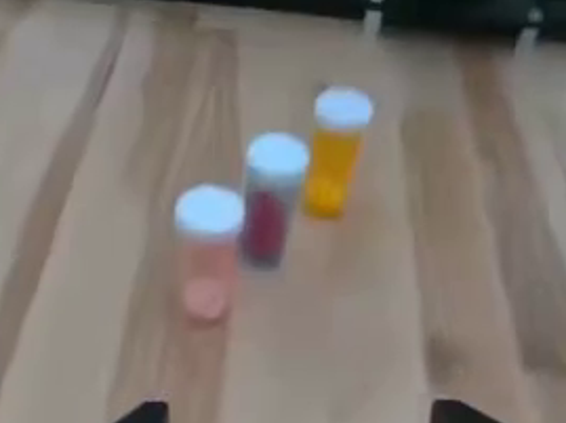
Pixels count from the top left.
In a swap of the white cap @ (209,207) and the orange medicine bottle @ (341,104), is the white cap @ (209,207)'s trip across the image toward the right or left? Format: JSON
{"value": "right"}
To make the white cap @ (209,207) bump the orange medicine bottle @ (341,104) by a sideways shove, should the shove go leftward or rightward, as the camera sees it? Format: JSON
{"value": "rightward"}
